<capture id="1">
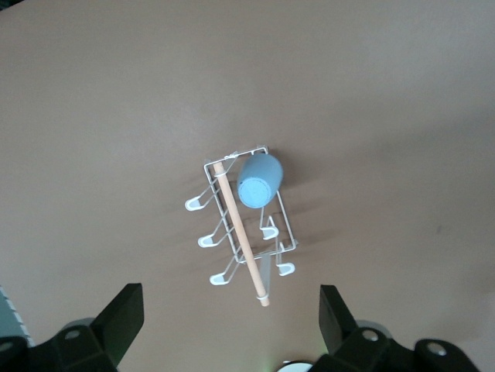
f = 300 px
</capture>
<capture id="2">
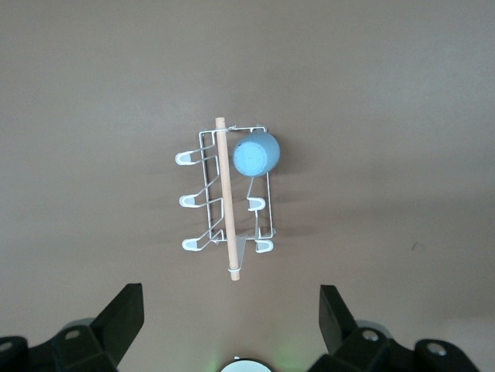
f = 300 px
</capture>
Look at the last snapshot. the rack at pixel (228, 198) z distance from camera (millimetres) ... 450
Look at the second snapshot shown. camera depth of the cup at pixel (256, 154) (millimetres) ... 447
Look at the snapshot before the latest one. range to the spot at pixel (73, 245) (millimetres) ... 706
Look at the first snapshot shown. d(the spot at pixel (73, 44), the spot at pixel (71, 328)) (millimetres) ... 654
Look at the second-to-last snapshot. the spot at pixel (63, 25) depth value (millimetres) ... 587
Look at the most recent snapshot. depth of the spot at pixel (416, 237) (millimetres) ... 625
